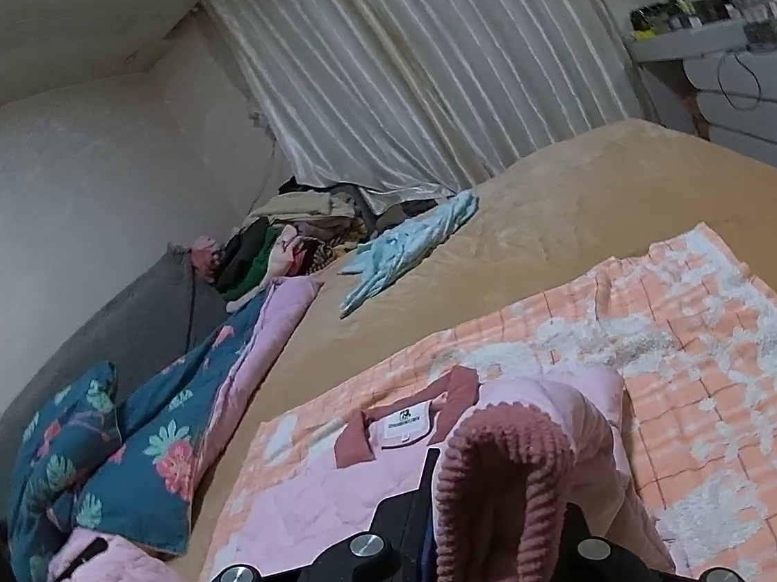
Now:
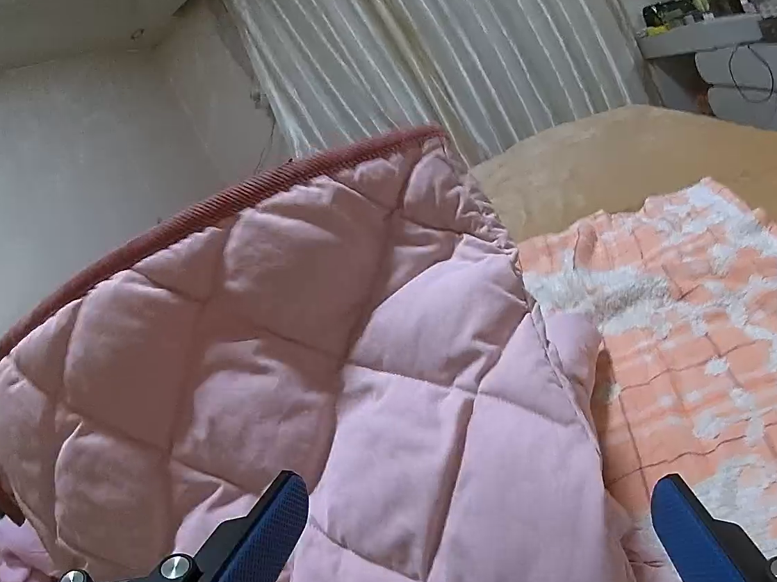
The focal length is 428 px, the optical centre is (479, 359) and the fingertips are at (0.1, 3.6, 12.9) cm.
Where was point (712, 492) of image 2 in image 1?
[703, 494]
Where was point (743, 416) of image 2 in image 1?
[724, 441]
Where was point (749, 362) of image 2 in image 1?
[730, 401]
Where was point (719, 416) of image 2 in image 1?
[708, 442]
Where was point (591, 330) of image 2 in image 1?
[615, 379]
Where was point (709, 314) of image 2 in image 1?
[702, 362]
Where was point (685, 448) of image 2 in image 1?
[685, 465]
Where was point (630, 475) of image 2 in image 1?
[649, 484]
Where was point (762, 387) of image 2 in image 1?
[739, 420]
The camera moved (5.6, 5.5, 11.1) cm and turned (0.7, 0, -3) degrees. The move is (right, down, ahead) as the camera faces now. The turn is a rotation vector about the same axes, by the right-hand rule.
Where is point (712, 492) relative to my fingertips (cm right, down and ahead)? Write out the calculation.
Match in image 1: (703, 494)
Lens distortion: too large to triangulate
Depth by eye ≈ 19.2 cm
Right of the camera ≈ 12.2 cm
Down from the camera ≈ 7.0 cm
Offset = (right, down, depth) - fingertips = (12.2, 7.0, 19.2) - (0.1, 3.6, 12.9) = (12.1, 3.4, 6.3) cm
If I closed now, would that point be between the fingertips? no
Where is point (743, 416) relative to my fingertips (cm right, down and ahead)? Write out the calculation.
Match in image 1: (724, 441)
Lens distortion: too large to triangulate
Depth by eye ≈ 21.8 cm
Right of the camera ≈ 15.7 cm
Down from the camera ≈ 3.4 cm
Offset = (right, down, depth) - fingertips = (15.7, 3.4, 21.8) - (0.1, 3.6, 12.9) = (15.6, -0.2, 8.9) cm
If I closed now, would that point be between the fingertips? no
